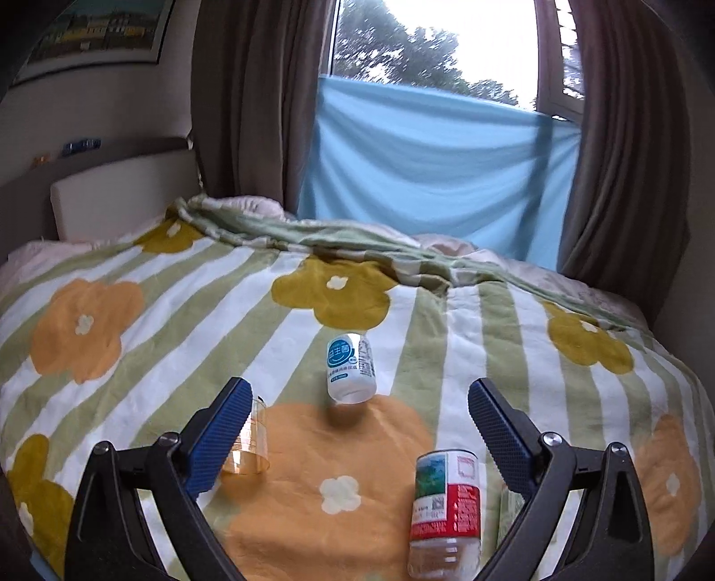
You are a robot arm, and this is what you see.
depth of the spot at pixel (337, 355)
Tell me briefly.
Close to 343 mm.
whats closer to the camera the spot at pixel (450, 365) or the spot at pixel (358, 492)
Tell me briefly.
The spot at pixel (358, 492).
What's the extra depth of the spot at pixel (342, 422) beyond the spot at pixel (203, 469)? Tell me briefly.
250 mm more distance.
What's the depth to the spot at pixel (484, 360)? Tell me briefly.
About 401 mm from the camera.
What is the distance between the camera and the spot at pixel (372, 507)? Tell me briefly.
223 mm from the camera.
